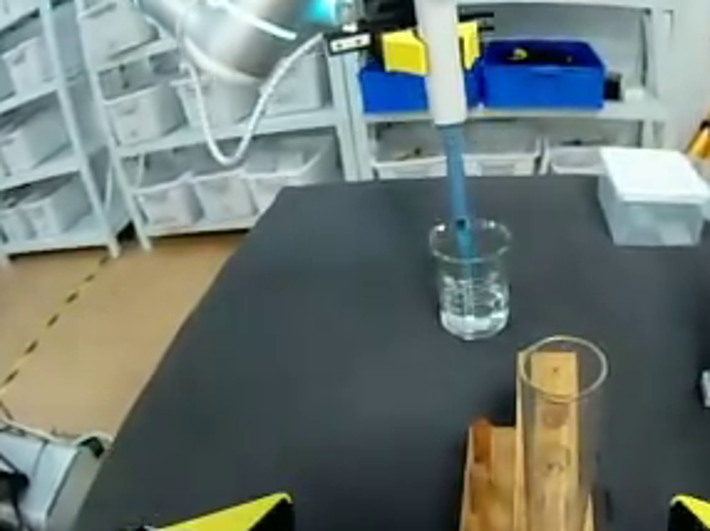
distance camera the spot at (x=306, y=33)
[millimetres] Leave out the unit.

539

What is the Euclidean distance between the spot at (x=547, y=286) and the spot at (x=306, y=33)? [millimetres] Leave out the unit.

372

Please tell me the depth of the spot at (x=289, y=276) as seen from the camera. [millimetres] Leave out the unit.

565

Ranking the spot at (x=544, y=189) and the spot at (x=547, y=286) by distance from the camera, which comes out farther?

spot at (x=544, y=189)

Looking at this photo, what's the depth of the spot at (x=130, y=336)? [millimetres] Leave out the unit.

1932

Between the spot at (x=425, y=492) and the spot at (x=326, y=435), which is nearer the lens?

spot at (x=425, y=492)

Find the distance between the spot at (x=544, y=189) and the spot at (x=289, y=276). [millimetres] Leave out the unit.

338

